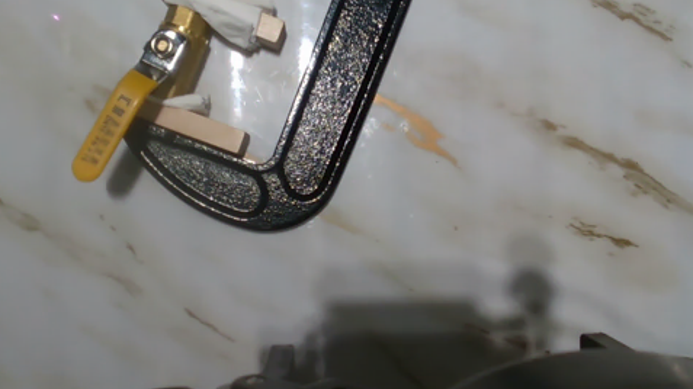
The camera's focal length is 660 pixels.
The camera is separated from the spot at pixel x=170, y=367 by 42.8 cm.
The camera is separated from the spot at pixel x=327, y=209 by 42.7 cm.
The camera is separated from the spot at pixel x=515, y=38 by 42.8 cm.
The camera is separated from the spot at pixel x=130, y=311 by 42.5 cm.
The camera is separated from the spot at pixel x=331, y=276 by 42.9 cm.
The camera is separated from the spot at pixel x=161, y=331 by 42.7 cm.
